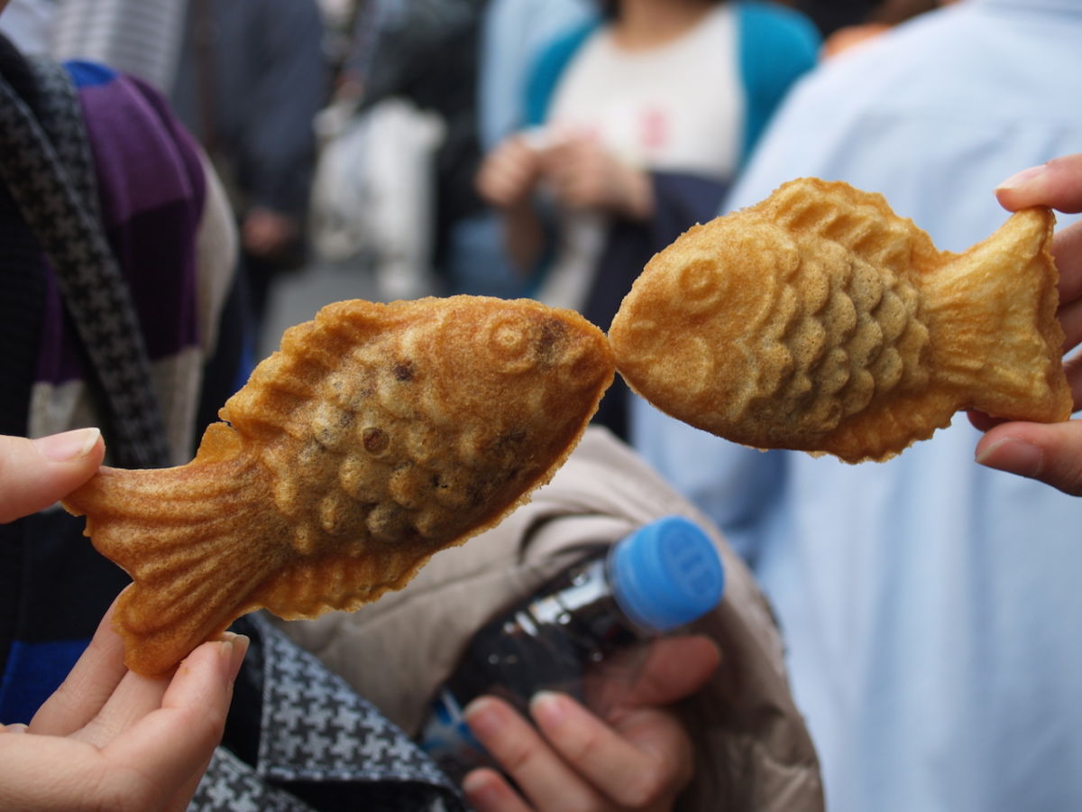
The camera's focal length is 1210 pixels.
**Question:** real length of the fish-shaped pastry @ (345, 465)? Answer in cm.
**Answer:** 14.0 centimetres

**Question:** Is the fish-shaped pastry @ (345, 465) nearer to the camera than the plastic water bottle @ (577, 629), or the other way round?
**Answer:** the fish-shaped pastry

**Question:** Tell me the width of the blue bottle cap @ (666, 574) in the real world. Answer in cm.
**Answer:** 3.3 centimetres

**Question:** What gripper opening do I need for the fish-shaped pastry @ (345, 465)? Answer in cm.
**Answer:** 6.9 centimetres

